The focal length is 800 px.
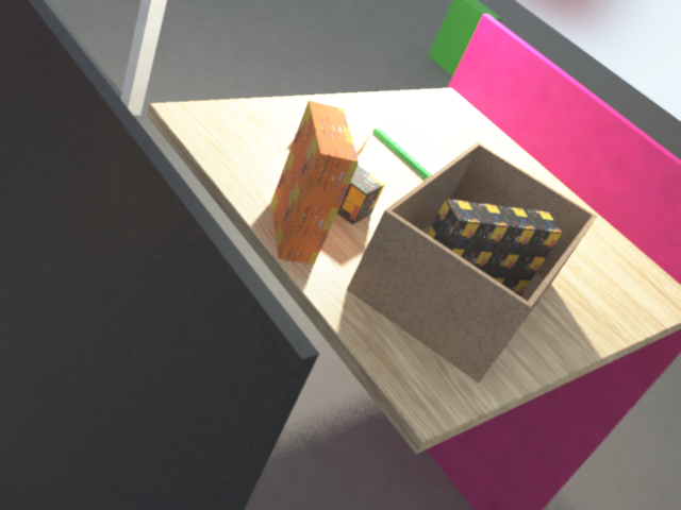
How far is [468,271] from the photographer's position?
3.878ft

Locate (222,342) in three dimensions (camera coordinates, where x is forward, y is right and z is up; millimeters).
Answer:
(798, -117, -87)

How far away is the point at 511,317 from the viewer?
3.856 ft

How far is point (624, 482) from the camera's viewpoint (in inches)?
102.13

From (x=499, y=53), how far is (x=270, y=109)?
2.093 ft

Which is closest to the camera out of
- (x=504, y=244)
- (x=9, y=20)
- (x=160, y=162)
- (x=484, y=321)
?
(x=160, y=162)

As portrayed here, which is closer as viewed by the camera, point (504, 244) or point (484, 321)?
point (484, 321)

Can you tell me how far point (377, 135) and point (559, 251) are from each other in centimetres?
48.4

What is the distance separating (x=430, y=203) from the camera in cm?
143.8

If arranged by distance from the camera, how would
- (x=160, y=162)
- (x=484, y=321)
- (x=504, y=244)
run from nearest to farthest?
(x=160, y=162), (x=484, y=321), (x=504, y=244)

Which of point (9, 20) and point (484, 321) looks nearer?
point (9, 20)

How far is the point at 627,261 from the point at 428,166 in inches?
18.66

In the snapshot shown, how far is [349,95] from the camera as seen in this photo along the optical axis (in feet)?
6.113

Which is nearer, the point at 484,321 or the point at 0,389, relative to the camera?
the point at 484,321

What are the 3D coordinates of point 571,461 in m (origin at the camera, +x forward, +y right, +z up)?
(2.011, 0.580, -0.519)

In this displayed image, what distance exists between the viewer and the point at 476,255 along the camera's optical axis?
4.400ft

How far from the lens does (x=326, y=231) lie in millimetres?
1288

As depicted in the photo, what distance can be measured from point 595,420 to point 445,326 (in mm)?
879

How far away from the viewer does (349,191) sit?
4.720 ft

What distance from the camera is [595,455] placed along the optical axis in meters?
2.647

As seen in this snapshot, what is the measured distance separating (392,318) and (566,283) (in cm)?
45.5

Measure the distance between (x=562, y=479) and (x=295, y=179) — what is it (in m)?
1.203

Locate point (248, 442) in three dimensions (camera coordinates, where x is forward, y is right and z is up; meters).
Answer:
(0.793, -0.091, -0.186)
